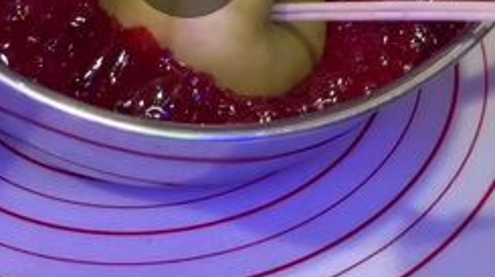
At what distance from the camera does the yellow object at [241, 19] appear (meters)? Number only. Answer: 0.596
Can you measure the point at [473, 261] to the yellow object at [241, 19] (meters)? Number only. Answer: 0.106
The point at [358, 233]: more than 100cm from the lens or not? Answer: No.
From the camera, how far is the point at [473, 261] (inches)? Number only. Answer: 23.5
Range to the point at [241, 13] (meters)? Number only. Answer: 0.596
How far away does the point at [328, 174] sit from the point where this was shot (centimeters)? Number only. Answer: 61.9
